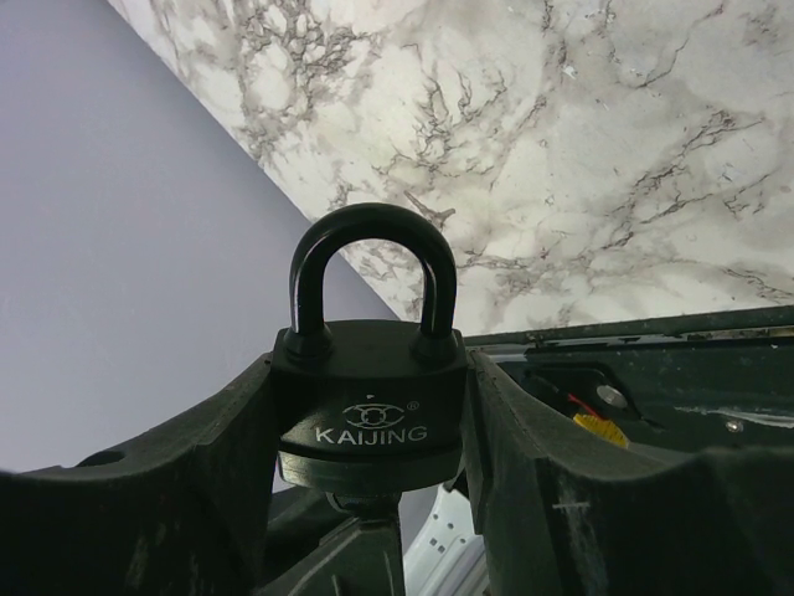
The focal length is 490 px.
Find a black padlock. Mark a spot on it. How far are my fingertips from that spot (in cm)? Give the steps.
Where the fingertips would meet: pixel (381, 365), depth ≈ 14.9 cm
Black padlock: pixel (367, 390), depth ≈ 12.6 cm
Forward = object depth − fingertip depth = 12.6 − 14.9 = -2.3 cm
Right of the fingertips ≈ -0.3 cm
Down from the fingertips ≈ 0.3 cm
Distance = √(forward² + right² + down²) = √((-2.3)² + (-0.3)² + 0.3²) = 2.3 cm
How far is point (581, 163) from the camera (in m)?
0.293
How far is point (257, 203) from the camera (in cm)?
71.6
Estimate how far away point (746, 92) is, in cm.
20.6
